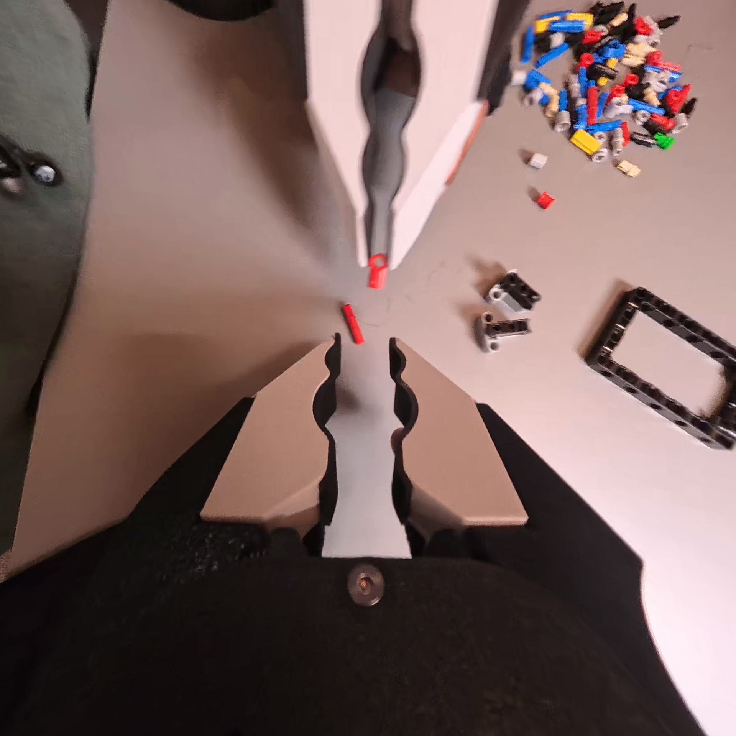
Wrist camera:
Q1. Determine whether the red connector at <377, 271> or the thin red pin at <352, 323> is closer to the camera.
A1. The closer one is the red connector.

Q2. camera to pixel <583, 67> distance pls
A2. Roughly 20.2 cm.

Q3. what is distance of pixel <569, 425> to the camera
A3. 17.5 cm, roughly.

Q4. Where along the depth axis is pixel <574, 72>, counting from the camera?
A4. Looks like 20.8 cm.

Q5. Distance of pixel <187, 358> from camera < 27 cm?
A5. Yes

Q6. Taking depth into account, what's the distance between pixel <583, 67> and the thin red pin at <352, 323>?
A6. 22.9 cm

